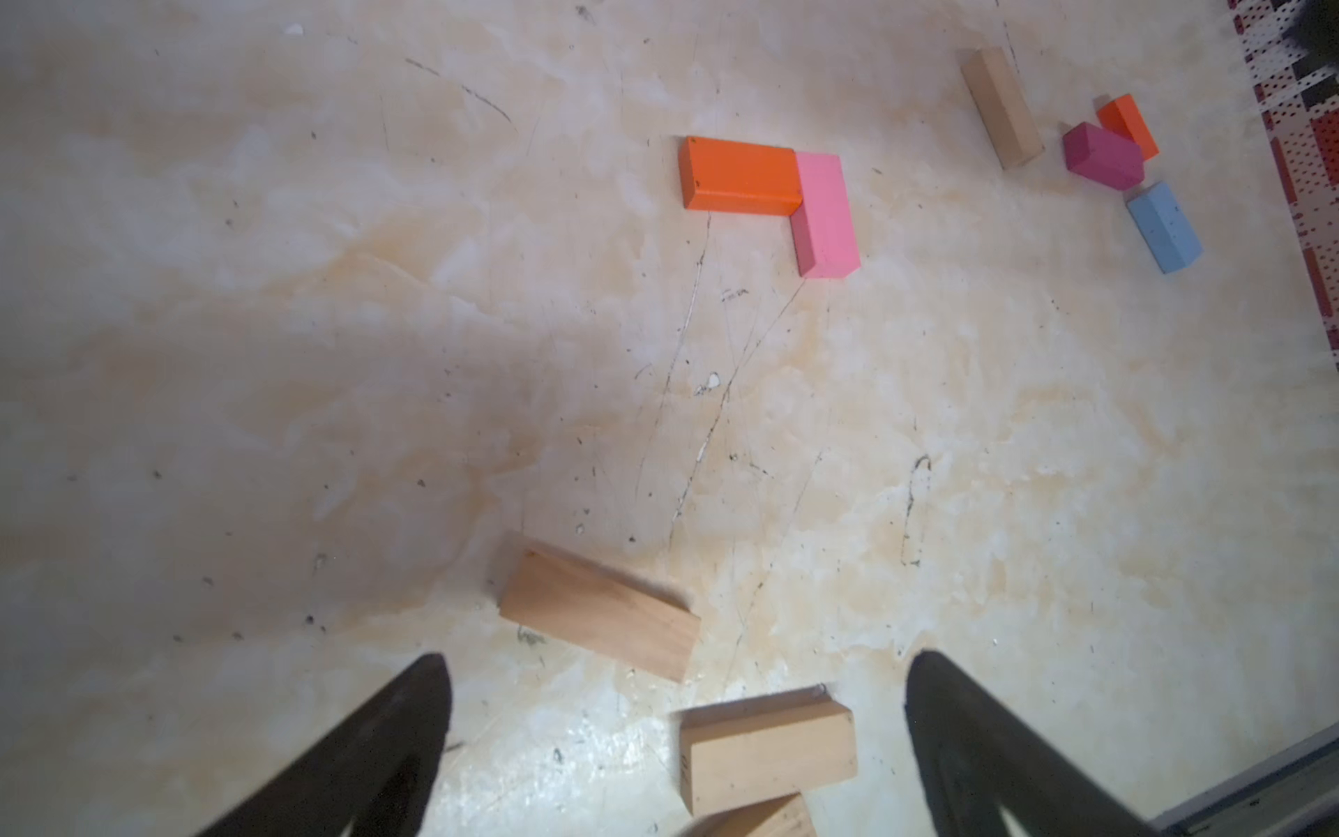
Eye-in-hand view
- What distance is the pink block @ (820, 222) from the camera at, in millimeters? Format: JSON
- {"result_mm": 244}
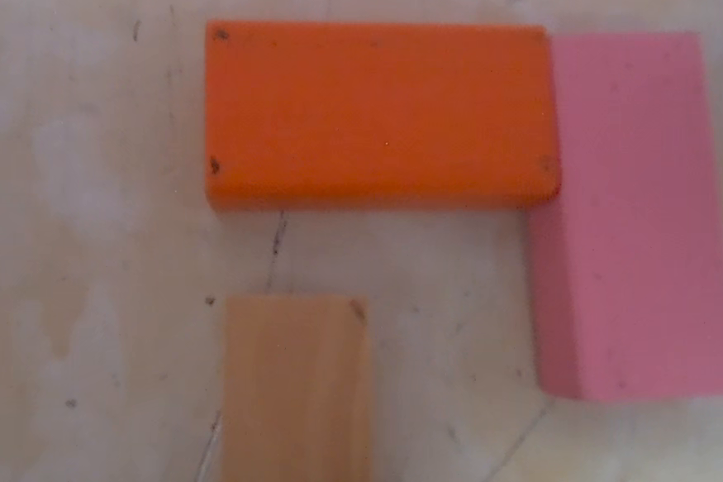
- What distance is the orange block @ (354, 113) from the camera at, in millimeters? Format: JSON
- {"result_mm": 94}
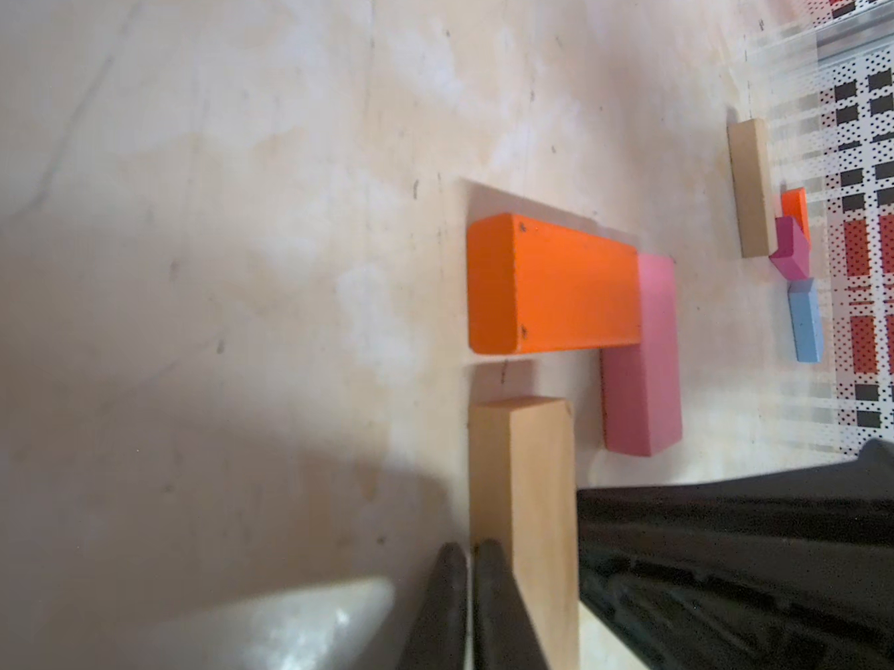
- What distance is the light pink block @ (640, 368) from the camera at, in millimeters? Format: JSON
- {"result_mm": 140}
